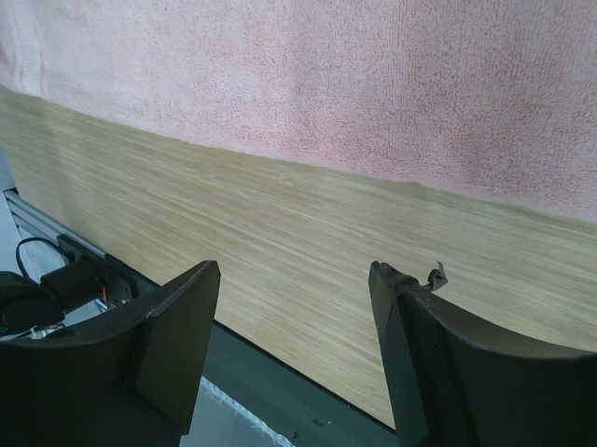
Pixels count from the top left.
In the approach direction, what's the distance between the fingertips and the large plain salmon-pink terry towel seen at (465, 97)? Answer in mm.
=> 76 millimetres in the pointing direction.
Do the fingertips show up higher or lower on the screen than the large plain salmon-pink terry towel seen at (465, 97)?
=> In the image, the fingertips appear lower than the large plain salmon-pink terry towel seen at (465, 97).
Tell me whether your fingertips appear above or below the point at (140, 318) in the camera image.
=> In the camera image, the fingertips are above the point at (140, 318).
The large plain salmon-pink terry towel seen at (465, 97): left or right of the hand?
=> Confirmed: right.
